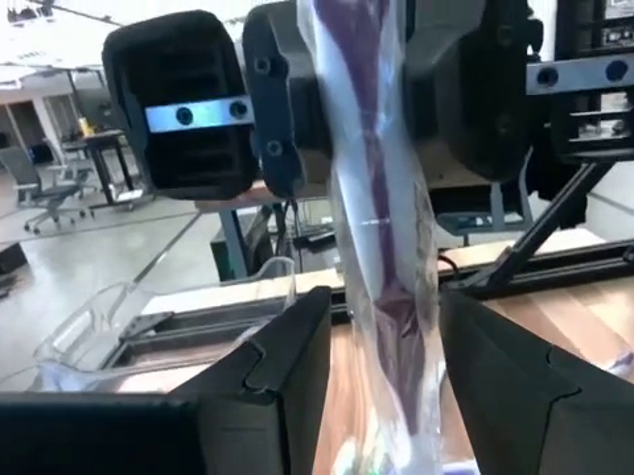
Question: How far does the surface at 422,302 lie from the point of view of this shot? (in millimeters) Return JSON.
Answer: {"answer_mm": 95}

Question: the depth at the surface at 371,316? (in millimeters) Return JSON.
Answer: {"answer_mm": 95}

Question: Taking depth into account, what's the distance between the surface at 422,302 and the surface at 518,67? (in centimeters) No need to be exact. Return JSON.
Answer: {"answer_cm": 8}

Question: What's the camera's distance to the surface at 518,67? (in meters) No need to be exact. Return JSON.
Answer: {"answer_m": 0.12}

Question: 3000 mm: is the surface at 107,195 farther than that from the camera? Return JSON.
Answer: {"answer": true}

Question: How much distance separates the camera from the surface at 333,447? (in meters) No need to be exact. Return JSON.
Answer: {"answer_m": 0.38}

